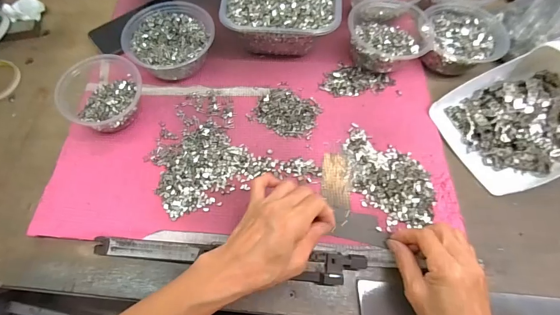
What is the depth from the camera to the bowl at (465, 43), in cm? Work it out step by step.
Opposite edges: (423, 56), (504, 55)
Actual size parallel to the image plane ≈ 12.4 cm
Size in pixels = √((504 − 423)² + (56 − 55)²) = 81 px
Focal length ≈ 310 px
Depth = focal length × actual size / size in pixels = 310 × 12.4 / 81 = 47.5 cm
